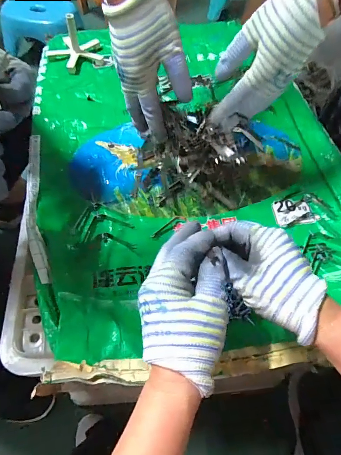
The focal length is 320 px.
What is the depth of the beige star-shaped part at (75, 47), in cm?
60.2
